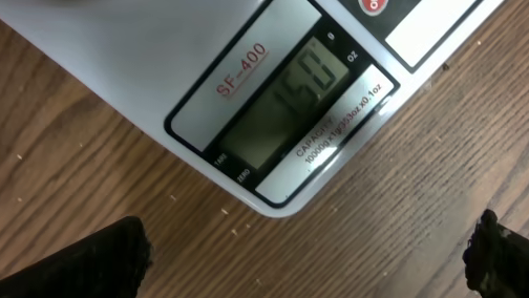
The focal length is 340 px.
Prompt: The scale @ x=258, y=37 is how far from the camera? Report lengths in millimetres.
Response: 114mm

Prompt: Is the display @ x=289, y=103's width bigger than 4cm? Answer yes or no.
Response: No

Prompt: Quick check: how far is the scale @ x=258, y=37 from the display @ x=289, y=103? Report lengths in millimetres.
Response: 25mm

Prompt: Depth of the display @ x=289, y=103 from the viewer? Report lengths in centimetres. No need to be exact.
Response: 12cm

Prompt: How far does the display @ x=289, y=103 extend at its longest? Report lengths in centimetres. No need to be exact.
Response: 5cm

